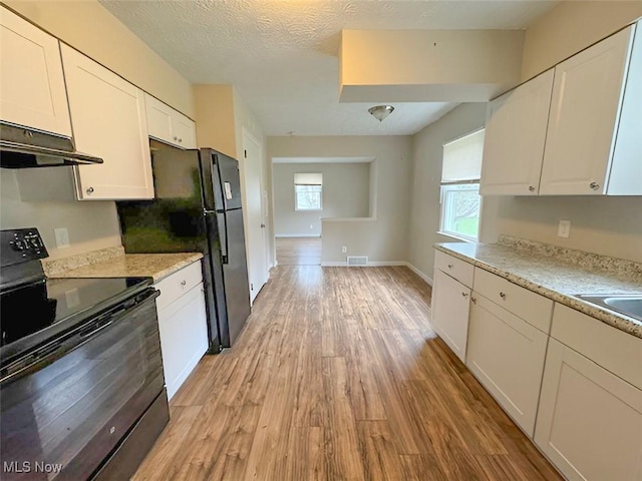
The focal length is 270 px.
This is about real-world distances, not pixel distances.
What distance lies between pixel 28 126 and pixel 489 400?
295 centimetres

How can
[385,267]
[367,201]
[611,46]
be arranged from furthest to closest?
[367,201]
[385,267]
[611,46]

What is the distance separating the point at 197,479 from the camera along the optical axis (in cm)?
131

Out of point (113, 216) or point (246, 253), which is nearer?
point (113, 216)

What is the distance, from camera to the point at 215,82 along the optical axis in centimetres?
273

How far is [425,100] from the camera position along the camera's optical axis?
226 centimetres

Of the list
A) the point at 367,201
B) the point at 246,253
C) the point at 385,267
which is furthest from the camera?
the point at 367,201

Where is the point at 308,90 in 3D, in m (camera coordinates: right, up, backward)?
(-0.14, 1.63, -2.92)

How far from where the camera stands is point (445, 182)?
3.75 metres

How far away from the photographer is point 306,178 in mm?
8375

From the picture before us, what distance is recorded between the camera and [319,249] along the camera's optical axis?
6961mm

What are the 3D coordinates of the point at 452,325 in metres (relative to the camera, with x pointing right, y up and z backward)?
(1.09, -0.70, -2.22)

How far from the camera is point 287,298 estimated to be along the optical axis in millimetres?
3654

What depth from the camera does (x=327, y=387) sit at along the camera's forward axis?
1.94 meters

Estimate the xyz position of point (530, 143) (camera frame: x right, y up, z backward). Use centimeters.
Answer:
(140, 65, -180)

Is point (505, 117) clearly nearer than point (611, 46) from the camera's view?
No

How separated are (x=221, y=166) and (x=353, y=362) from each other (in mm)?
1947

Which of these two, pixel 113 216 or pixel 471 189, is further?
pixel 471 189

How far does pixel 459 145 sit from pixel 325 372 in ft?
10.3

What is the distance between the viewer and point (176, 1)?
1630 millimetres

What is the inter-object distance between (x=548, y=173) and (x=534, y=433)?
4.87 feet

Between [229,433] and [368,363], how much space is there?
114 cm

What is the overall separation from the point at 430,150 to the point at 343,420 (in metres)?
3.95
